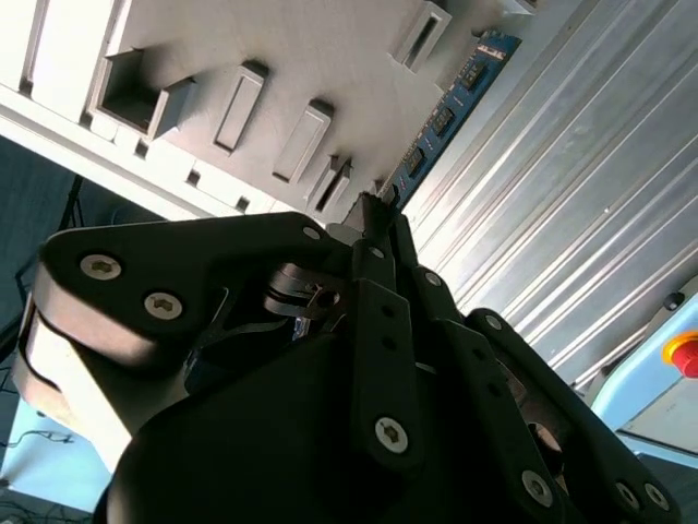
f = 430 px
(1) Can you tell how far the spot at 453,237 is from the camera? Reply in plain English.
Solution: Around 33.5 cm.
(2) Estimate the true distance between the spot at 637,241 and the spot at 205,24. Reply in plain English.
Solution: ~34.6 cm
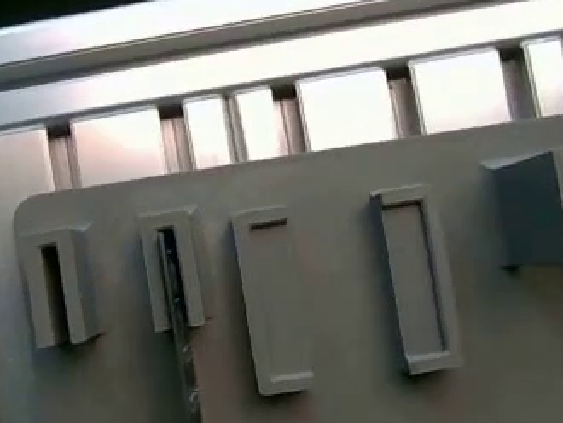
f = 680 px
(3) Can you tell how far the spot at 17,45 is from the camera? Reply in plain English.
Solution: Around 22.6 cm.
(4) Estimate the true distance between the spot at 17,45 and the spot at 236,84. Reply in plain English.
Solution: ~7.7 cm
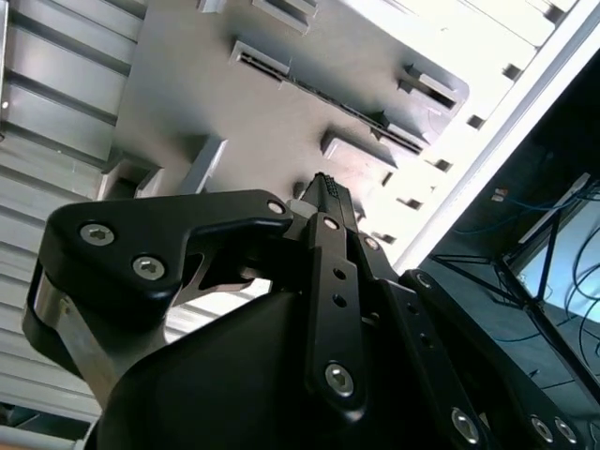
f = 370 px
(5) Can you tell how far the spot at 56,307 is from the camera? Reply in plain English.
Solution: Around 7.9 cm.
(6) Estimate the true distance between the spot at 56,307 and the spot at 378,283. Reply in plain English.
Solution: ~7.9 cm
